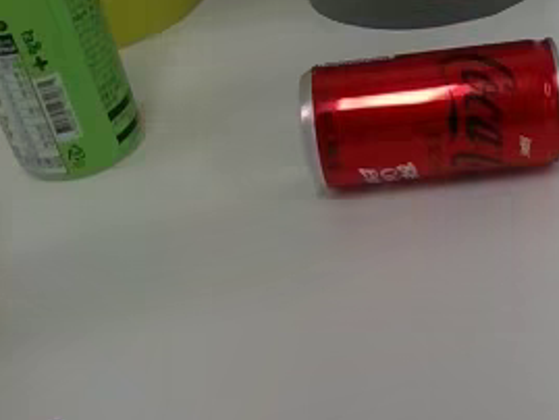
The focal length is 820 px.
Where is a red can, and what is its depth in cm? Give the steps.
Position in the image: (503, 105)
Endpoints: (427, 52), (441, 178)
Size in pixels = √((441 - 427)² + (178 - 52)²) = 127 px
Actual size ≈ 5.2 cm
Depth = focal length · actual size / size in pixels = 820 · 5.2 / 127 = 33.6 cm
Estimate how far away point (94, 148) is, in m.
0.385
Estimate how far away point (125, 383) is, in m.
0.282
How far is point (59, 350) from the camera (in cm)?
29.8
